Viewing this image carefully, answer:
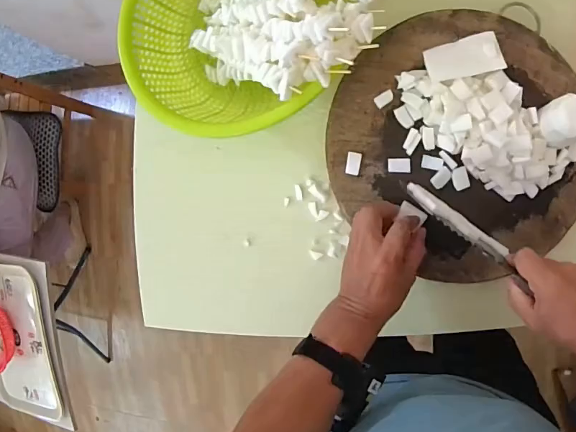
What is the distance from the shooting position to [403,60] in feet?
1.57

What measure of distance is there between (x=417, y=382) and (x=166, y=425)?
1188mm

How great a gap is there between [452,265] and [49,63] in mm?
1360

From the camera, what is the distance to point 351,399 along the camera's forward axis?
43.3 centimetres

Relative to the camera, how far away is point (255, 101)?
0.56 meters

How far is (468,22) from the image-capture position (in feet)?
1.54

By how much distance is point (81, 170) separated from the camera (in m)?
1.39

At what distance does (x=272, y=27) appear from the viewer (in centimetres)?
43.7

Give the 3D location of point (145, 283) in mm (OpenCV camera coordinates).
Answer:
(-209, 97, 611)

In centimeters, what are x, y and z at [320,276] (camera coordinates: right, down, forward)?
(3.9, 7.5, 55.8)

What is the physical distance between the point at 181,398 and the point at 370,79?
4.136 feet

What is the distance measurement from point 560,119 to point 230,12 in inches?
15.79

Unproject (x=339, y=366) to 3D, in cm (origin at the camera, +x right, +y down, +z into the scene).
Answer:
(4.3, 14.7, 41.8)

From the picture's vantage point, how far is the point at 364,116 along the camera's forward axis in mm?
501

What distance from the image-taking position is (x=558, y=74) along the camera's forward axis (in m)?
0.45

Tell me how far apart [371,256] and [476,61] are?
252 mm

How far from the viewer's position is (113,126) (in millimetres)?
1349
